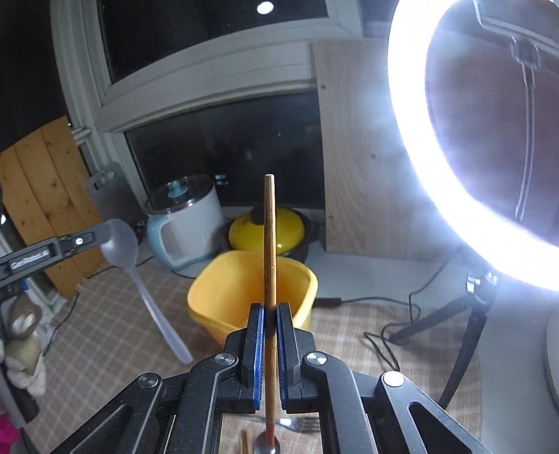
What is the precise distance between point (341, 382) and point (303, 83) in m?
0.465

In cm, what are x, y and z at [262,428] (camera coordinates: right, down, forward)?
(-1.9, 26.0, 24.4)

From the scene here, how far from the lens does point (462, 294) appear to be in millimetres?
362

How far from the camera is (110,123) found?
54.1cm

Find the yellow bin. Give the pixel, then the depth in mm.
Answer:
(250,289), 351 mm

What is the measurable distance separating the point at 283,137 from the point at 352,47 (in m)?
0.262

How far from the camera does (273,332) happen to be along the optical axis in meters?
0.111

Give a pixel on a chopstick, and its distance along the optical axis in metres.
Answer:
[269, 240], 0.118 metres

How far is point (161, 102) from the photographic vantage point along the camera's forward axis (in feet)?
1.566

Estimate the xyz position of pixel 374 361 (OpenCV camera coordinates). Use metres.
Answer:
(0.140, 0.191, 0.302)

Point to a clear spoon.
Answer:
(123, 240)

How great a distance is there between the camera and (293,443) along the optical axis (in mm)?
223

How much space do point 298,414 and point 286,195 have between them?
1.600ft

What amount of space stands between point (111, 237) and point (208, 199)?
315mm

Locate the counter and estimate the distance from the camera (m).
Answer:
[355, 341], 0.337 m

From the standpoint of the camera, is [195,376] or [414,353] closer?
[195,376]

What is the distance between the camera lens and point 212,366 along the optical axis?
2.77 inches

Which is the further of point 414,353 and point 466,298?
point 414,353

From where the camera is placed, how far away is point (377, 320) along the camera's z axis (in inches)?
14.18

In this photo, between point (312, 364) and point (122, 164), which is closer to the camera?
point (312, 364)

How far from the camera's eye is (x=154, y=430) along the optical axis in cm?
4.6
